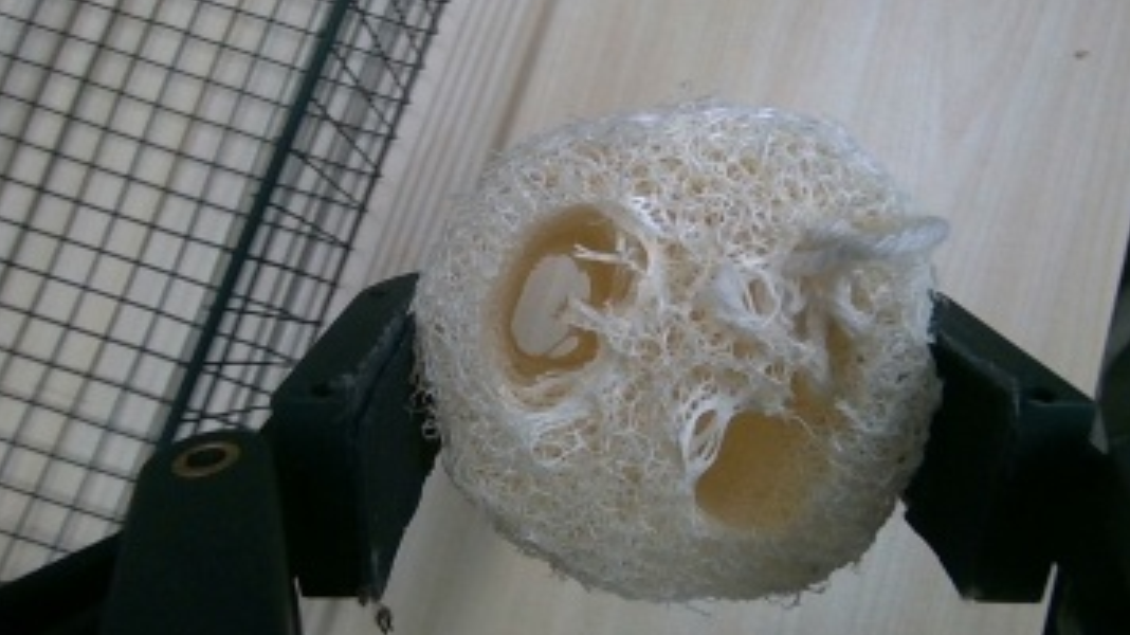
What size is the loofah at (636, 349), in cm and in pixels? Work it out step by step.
Actual size ≈ 5.9 cm
Edges: (419, 341), (929, 360)
Size in the image = √((929 − 419)² + (360 − 341)²) = 510 px
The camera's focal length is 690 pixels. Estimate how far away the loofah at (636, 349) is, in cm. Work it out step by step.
Distance from the camera = focal length × actual size ÷ size in the image = 690 × 5.9 ÷ 510 = 8.0 cm
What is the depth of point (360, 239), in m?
0.23
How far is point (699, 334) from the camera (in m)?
0.08
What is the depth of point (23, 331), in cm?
22.2
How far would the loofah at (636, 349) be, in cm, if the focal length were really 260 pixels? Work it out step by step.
Distance from the camera = focal length × actual size ÷ size in the image = 260 × 5.9 ÷ 510 = 3.0 cm
